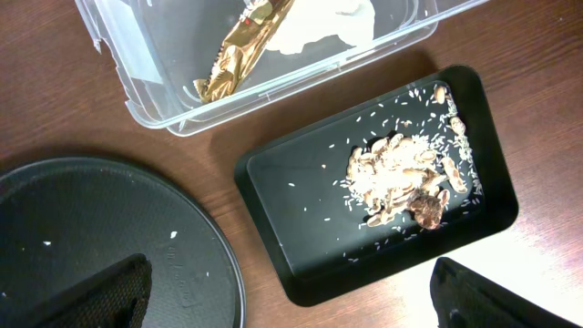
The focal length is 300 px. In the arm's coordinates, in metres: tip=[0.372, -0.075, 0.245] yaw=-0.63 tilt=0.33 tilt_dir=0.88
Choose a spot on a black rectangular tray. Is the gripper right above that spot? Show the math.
Black rectangular tray: pixel (314, 245)
Going straight down, the gripper lands at: (285, 171)
Offset right in the picture ≈ 0.035 m
Offset up in the picture ≈ -0.091 m
Picture right, in the arm's axes = (cos(yaw), sin(yaw)) = (cos(-0.63), sin(-0.63)) = (0.808, -0.589)
Picture up, in the arm's axes = (-sin(yaw), cos(yaw)) = (0.589, 0.808)
Move = offset right * picture right + offset up * picture up = 0.035 * (0.808, -0.589) + (-0.091) * (0.589, 0.808) = (-0.025, -0.094) m
Target = tip + move = (0.372, -0.075) + (-0.025, -0.094) = (0.347, -0.169) m
Distance to move = sqrt((-0.025)^2 + (-0.094)^2) = 0.097 m
Lined up (within 0.02 m)? 0.097 >= 0.02, so no
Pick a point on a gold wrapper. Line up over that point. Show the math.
Gold wrapper: pixel (253, 30)
Going straight down, the gripper lands at: (285, 171)
Offset right in the picture ≈ -0.032 m
Offset up in the picture ≈ 0.140 m
Picture right, in the arm's axes = (cos(yaw), sin(yaw)) = (cos(-0.63), sin(-0.63)) = (0.808, -0.589)
Picture up, in the arm's axes = (-sin(yaw), cos(yaw)) = (0.589, 0.808)
Move = offset right * picture right + offset up * picture up = -0.032 * (0.808, -0.589) + 0.140 * (0.589, 0.808) = (0.057, 0.132) m
Target = tip + move = (0.372, -0.075) + (0.057, 0.132) = (0.429, 0.057) m
Distance to move = sqrt(0.057^2 + 0.132^2) = 0.144 m
Lined up before moving (within 0.02 m)? 0.144 >= 0.02, so no
